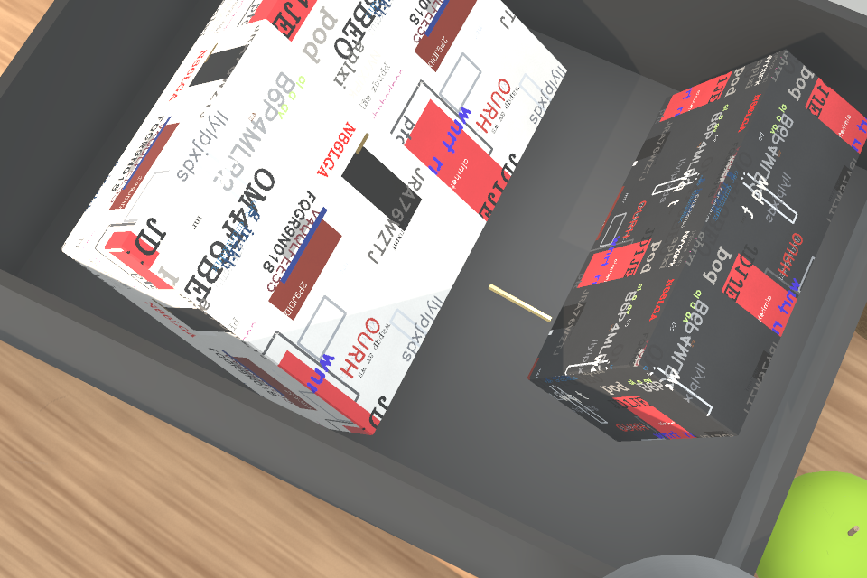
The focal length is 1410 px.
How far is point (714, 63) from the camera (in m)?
0.75
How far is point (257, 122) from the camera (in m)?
0.62
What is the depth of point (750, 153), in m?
0.65
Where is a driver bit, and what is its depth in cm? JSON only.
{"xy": [520, 302], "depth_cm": 73.6}
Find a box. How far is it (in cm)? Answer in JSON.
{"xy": [703, 255], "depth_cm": 63.0}
